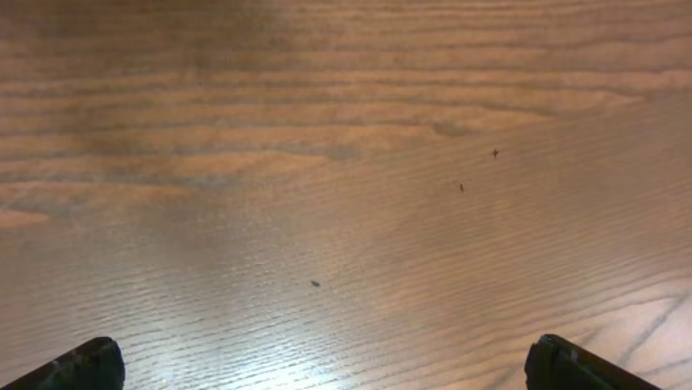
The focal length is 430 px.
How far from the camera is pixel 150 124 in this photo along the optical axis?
238 millimetres

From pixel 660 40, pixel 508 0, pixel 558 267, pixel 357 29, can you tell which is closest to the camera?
pixel 357 29

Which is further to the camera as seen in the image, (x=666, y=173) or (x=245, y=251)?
(x=666, y=173)

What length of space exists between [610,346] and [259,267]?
1.014ft

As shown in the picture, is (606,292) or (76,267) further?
(606,292)

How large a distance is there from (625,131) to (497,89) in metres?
0.133

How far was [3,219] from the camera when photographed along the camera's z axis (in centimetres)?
21.3

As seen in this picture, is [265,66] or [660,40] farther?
[660,40]

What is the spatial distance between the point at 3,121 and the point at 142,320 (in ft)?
0.417

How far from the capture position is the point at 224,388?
0.833 ft

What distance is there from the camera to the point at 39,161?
0.218 m

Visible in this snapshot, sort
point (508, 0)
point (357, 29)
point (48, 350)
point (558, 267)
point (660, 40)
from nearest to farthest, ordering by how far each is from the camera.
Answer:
point (48, 350), point (357, 29), point (508, 0), point (558, 267), point (660, 40)

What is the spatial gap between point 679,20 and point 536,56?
0.538 ft

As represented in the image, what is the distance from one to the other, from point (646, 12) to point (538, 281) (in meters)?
0.247

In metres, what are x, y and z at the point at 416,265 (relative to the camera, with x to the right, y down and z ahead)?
(0.049, 0.049, 0.300)

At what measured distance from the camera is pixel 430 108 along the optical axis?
0.302 m

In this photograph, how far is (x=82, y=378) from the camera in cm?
7.6

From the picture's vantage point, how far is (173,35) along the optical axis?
0.794ft

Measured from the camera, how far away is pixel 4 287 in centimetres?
21.3

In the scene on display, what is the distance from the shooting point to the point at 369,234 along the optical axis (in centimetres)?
28.7

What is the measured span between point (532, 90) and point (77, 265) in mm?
328

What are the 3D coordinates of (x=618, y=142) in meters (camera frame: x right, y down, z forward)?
(0.226, -0.043, 0.367)

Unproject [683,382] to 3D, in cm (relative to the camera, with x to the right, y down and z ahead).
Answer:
(31.0, 17.3, 40.2)
